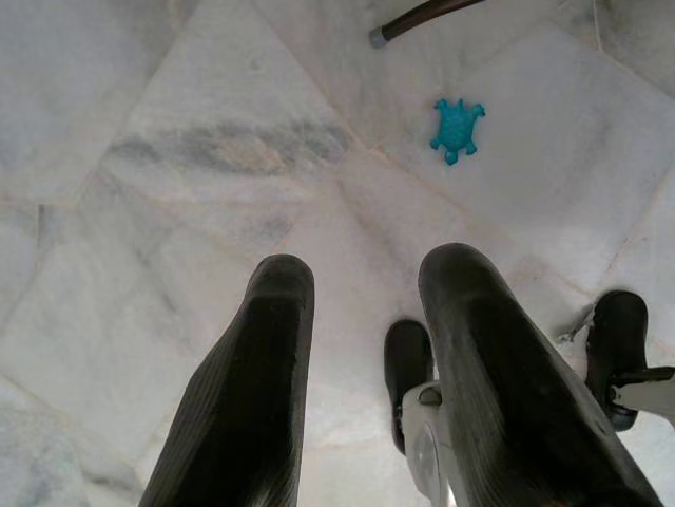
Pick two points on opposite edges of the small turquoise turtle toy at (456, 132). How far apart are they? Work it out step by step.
True span ≈ 8.9 cm
Edge pixels: (453, 162), (461, 99)
Apparent span = √((461 - 453)² + (162 - 99)²) = 64 px
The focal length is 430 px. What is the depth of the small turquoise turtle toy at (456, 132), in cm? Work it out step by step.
Depth = focal length × true span / apparent span = 430 × 8.9 / 64 = 59.8 cm
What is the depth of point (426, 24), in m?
0.616
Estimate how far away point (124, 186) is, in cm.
67.0
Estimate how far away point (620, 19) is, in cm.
60.0
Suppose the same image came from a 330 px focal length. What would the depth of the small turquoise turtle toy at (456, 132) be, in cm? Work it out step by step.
Depth = focal length × true span / apparent span = 330 × 8.9 / 64 = 45.9 cm
